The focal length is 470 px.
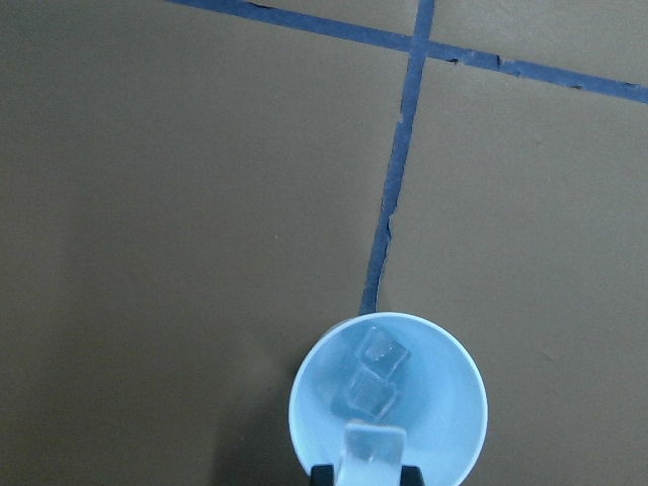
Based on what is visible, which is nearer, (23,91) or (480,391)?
(480,391)

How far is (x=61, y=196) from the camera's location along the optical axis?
25.9 cm

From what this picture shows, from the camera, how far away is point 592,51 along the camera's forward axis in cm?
27.9

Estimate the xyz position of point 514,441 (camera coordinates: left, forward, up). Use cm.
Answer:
(-10.7, 26.3, -11.3)

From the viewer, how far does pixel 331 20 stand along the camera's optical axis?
0.272 m

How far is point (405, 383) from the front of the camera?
250mm

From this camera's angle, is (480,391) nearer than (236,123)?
Yes

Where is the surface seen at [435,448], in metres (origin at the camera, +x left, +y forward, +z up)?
(-0.050, 0.213, -0.094)

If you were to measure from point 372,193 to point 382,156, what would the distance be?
2.3cm

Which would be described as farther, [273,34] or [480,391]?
[273,34]

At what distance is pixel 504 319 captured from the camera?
0.267m

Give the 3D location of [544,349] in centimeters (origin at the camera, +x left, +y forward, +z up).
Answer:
(-12.5, 26.7, -6.2)

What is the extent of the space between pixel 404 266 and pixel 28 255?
0.208m

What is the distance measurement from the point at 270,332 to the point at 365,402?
0.208 ft

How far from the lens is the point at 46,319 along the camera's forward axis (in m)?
0.255

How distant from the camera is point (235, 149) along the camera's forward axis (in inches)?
10.44

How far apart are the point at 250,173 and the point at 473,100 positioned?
5.36 inches

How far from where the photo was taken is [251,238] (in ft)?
0.862

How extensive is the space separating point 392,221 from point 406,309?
0.166ft

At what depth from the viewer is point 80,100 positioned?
0.263 metres

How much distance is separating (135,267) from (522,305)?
21.9cm
